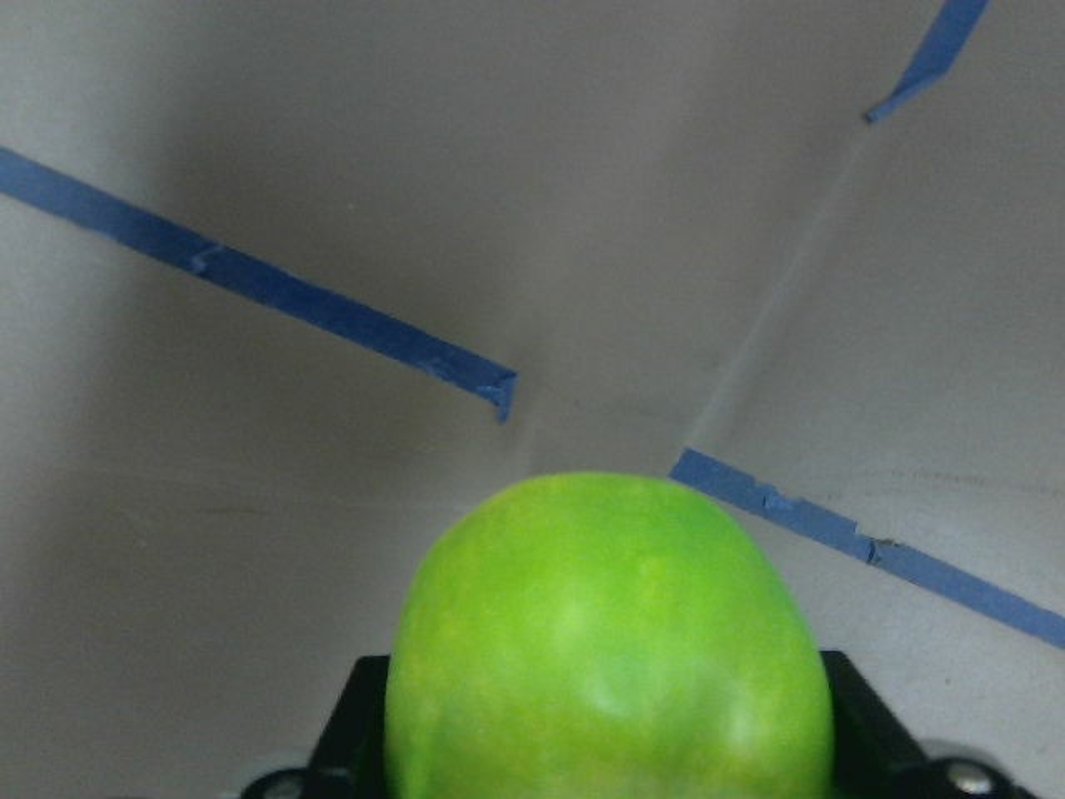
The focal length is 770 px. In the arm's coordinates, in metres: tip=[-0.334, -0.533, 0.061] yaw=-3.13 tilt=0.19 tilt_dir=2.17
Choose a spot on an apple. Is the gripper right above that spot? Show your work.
Apple: pixel (601, 641)
Spot straight below the gripper: (558, 547)
Error right in the picture ≈ -0.004 m
Error up in the picture ≈ 0.026 m (measured in the arm's xy plane; from this camera angle, the point appears below the landing spot)
Picture right, in the arm's axes = (cos(yaw), sin(yaw)) = (cos(-3.13), sin(-3.13)) = (-1.000, -0.012)
Picture up, in the arm's axes = (-sin(yaw), cos(yaw)) = (0.012, -1.000)
Move = error right × picture right + error up × picture up = -0.004 × (-1.000, -0.012) + 0.026 × (0.012, -1.000) = (0.004, -0.026) m
Goal = tip + move = (-0.334, -0.533) + (0.004, -0.026) = (-0.330, -0.559) m
Length of the move = √(0.004² + (-0.026)²) = 0.026 m
Lined up (within 0.02 m)? 0.026 ≥ 0.02, so no
